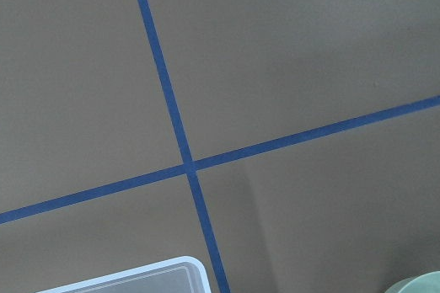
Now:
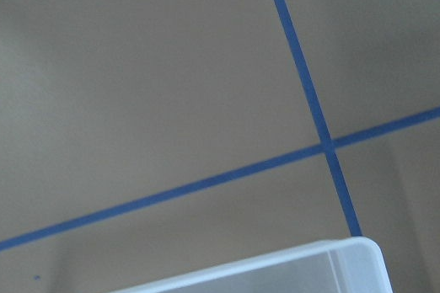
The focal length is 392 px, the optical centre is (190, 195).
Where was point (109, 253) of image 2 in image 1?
out of view
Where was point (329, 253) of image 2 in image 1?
[188, 270]
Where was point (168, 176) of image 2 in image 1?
[33, 193]
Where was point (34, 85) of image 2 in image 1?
out of view
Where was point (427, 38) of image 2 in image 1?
[281, 71]
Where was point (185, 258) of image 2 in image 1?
[48, 276]
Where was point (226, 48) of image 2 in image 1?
[96, 69]
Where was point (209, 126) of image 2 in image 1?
[77, 145]
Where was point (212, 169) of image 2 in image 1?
[79, 187]
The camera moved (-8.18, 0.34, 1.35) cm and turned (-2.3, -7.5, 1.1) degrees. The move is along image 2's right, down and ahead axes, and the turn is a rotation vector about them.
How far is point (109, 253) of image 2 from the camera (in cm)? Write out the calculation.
Same point in image 1: out of view, so can't triangulate
Depth ≈ 40.1 cm
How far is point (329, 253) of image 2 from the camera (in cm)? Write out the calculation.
Same point in image 1: (188, 270)
Lens distortion: small
With the camera's turn undone = (188, 270) rotated by (2.3, 7.5, -1.1) degrees = (241, 254)
Shift in x = 241 − 329 = -88 px
Pixels from centre = 241 − 190 = 51 px
Depth = (focal length × move right − pixels from centre × move ahead) / shift = (392 × (-8.18) − 51 × 1.35) / (-88) = (-3206.56 − 68.85) / (-88) = -3275.41 / (-88) = 37.2 cm
